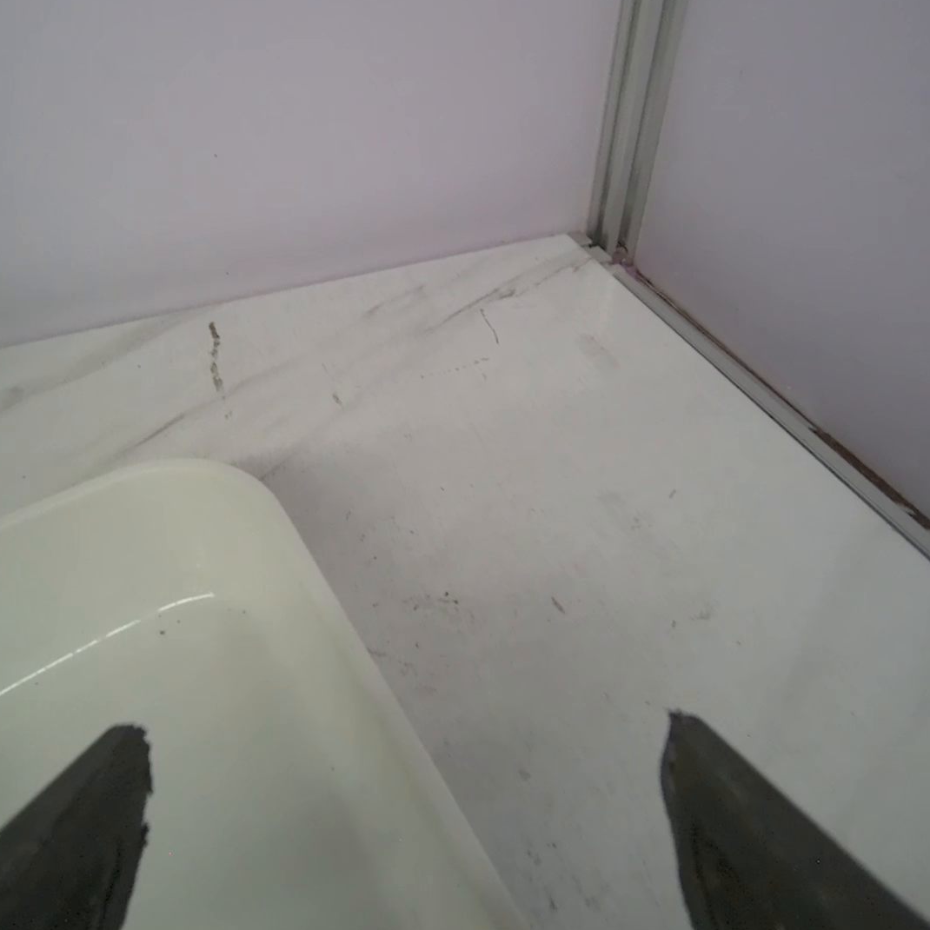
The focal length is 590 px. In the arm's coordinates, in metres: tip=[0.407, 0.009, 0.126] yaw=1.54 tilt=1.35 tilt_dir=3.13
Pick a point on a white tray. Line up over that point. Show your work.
White tray: pixel (24, 634)
Going straight down, the gripper lands at: (416, 919)
Gap right in the image ≈ -0.137 m
Gap up in the image ≈ 0.077 m
Image right, in the arm's axes = (cos(yaw), sin(yaw)) = (cos(1.54), sin(1.54)) = (0.031, 1.000)
Image up, in the arm's axes = (-sin(yaw), cos(yaw)) = (-1.000, 0.031)
Move = gap right × image right + gap up × image up = -0.137 × (0.031, 1.000) + 0.077 × (-1.000, 0.031) = (-0.081, -0.135) m
New position = tip + move = (0.407, 0.009) + (-0.081, -0.135) = (0.326, -0.126) m
Distance to move = √((-0.081)² + (-0.135)²) = 0.157 m
Lined up to begin with (within 0.02 m)? 0.157 ≥ 0.02, so no
